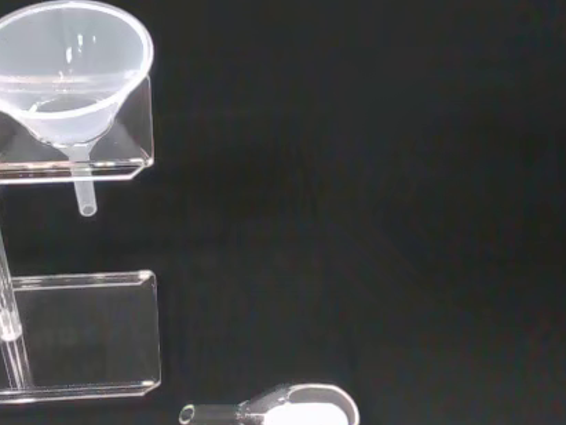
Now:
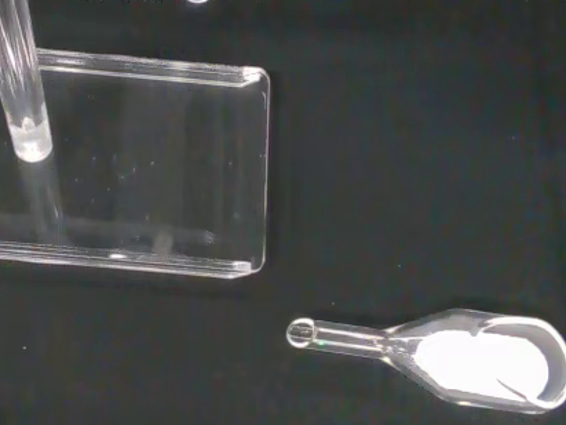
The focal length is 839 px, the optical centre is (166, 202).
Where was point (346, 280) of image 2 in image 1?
[215, 385]
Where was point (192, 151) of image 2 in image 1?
[110, 323]
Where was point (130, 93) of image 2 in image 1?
[69, 296]
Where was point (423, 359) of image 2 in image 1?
[266, 422]
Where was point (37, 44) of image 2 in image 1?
[11, 271]
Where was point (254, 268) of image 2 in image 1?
[154, 383]
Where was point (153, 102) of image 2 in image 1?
[84, 299]
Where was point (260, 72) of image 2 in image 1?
[150, 273]
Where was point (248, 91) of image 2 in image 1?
[143, 286]
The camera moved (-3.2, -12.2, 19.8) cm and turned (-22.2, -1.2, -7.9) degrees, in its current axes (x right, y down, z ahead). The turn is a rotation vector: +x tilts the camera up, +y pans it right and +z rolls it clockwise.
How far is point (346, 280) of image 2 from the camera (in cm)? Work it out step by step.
In image 1: (215, 385)
Lens distortion: small
Without the rotation = (215, 385) rotated by (22.2, 1.2, 7.9) degrees = (229, 63)
Parallax in y = 63 - 280 = -217 px
Pixels from centre = 63 - 202 = -139 px
Depth = (focal length * move down - pixels from centre * move ahead) / parallax = (839 * (-12.2) - (-139) * 19.8) / (-217) = (-10235.8 - (-2752.2)) / (-217) = -7483.6 / (-217) = 34.5 cm
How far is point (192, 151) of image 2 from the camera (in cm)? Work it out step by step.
In image 1: (110, 323)
Lens distortion: small
Without the rotation = (110, 323) rotated by (22.2, 1.2, 7.9) degrees = (133, -14)
Parallax in y = -14 - 151 = -165 px
Pixels from centre = -14 - 202 = -216 px
Depth = (focal length * move down - pixels from centre * move ahead) / parallax = (839 * (-12.2) - (-216) * 19.8) / (-165) = (-10235.8 - (-4276.8)) / (-165) = -5959 / (-165) = 36.1 cm
